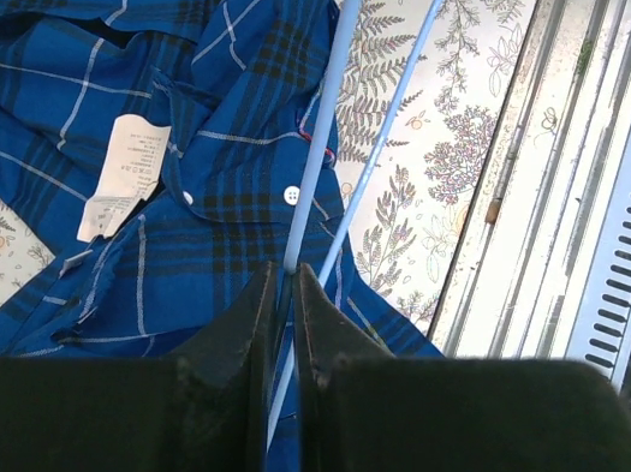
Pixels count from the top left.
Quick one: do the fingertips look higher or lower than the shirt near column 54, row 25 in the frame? lower
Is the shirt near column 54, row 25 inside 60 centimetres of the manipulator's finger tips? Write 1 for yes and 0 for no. 1
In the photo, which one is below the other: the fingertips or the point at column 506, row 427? the point at column 506, row 427
